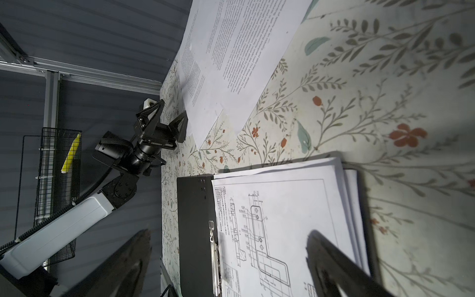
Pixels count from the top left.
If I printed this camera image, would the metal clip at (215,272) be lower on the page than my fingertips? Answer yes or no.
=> Yes.
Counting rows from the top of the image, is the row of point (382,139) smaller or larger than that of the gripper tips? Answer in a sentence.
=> The row number is smaller for point (382,139).
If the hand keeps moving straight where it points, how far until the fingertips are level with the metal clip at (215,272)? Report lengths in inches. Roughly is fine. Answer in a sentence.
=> In the pointing direction, the distance still to close between the jaws and the metal clip at (215,272) is 4 in.
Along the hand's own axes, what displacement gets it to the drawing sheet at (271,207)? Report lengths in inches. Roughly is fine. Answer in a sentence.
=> The fingertips will meet the drawing sheet at (271,207) after a gripper-frame move of 2 in to the right, 2 in down and 3 in forward.
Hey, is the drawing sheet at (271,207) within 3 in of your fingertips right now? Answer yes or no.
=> No
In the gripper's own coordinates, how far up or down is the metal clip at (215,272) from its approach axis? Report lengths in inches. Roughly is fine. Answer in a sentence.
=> For the arm to point straight at the metal clip at (215,272), its up/down shift in the gripper's own frame is 8 in down.
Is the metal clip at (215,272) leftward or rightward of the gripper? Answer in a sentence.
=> Horizontally, the metal clip at (215,272) is offset from the gripper to the left.
